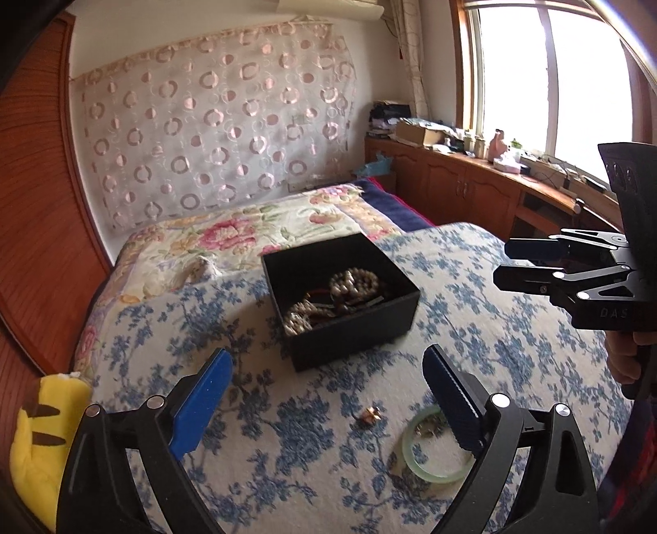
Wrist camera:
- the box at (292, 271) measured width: 14.8 centimetres
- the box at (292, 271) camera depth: 30.2 centimetres
